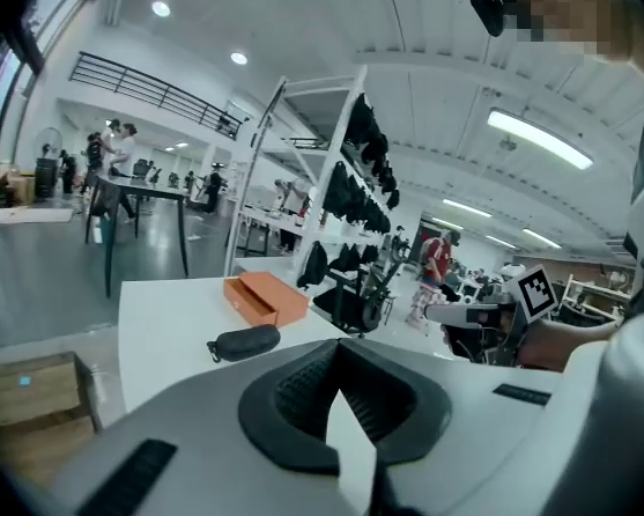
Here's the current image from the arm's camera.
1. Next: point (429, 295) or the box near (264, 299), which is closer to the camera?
The box near (264, 299) is closest.
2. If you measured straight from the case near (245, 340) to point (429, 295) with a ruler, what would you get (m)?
Straight line: 2.51 m.
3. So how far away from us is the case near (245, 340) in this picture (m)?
The depth is 0.36 m.
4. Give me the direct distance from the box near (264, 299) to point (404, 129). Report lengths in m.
It's about 3.25 m.
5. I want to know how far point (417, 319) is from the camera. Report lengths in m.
Close to 2.51 m.
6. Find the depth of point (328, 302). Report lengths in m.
Roughly 1.43 m from the viewpoint.
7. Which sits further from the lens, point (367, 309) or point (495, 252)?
My answer is point (495, 252).
